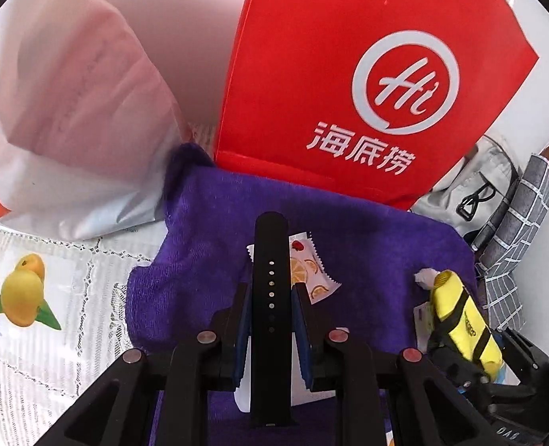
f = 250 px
Q: Compare the depth of the purple towel at (374, 238) and the red Haidilao bag at (354, 71). Which is farther?
Options: the purple towel | the red Haidilao bag
A: the purple towel
Q: Compare the depth of the pouch at (462, 318) and the white plastic bag at (76, 111). Which is farther?
Options: the white plastic bag | the pouch
A: the pouch
Q: Compare the depth of the white card at (298, 386) and the fruit-print sachet at (310, 270). Which is farther?
Options: the white card | the fruit-print sachet
A: the fruit-print sachet
Q: Compare the depth of the black watch strap at (271, 270) and pixel (407, 367). Which is farther?
Options: pixel (407, 367) | the black watch strap at (271, 270)
A: the black watch strap at (271, 270)
Q: Compare the depth of pixel (424, 250) and pixel (335, 144). Which is farther?
Options: pixel (335, 144) | pixel (424, 250)
A: pixel (424, 250)
Q: Compare the depth of pixel (112, 356) and pixel (340, 180). Which is farther?
Options: pixel (340, 180) | pixel (112, 356)
A: pixel (340, 180)
Q: What's the range from the camera to pixel (251, 94)?
Options: 21.1 cm | 9.5 cm | 14.2 cm
A: 14.2 cm
Q: Judge whether pixel (240, 97) lies more than 7 cm away from the camera.
Options: Yes | No
A: Yes
